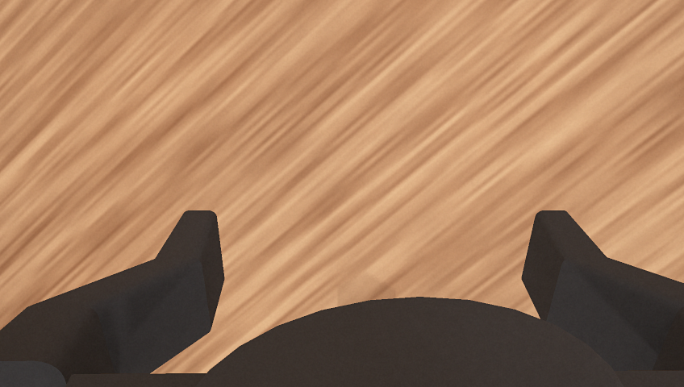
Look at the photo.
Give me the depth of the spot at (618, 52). 16.4 centimeters
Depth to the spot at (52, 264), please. 20.2 centimeters
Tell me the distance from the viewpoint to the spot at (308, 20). 17.9 centimeters
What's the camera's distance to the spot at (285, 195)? 18.5 centimeters
